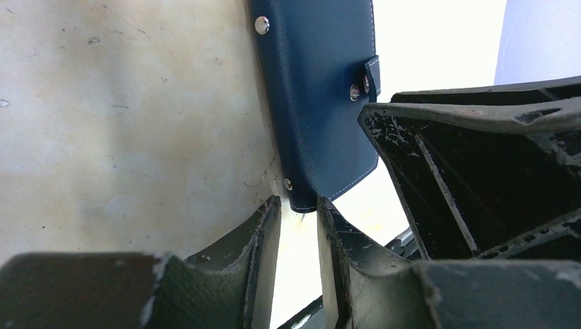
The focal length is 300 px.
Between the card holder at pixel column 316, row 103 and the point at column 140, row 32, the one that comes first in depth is the point at column 140, row 32.
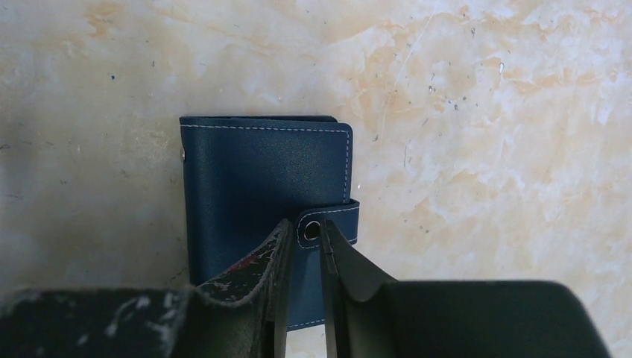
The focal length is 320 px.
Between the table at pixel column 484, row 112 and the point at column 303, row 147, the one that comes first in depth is the point at column 303, row 147.
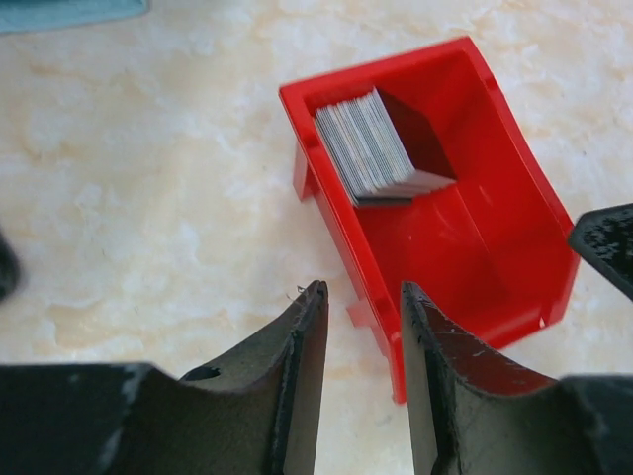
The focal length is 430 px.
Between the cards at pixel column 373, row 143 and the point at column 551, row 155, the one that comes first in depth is the cards at pixel column 373, row 143.
